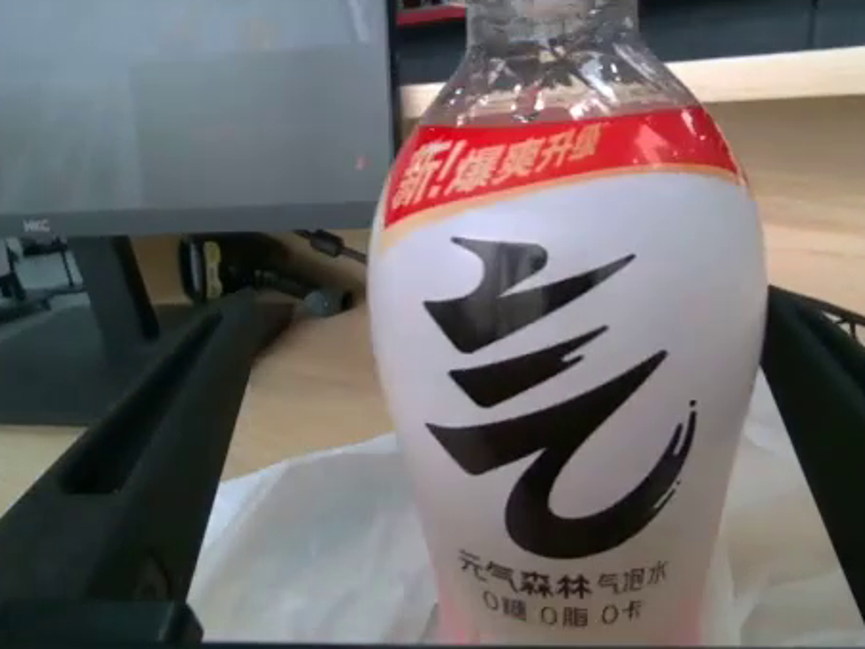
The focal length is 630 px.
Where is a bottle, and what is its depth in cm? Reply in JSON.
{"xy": [569, 276], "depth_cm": 8.3}
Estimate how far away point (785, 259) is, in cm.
39.4
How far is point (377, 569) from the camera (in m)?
0.195
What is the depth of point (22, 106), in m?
0.404
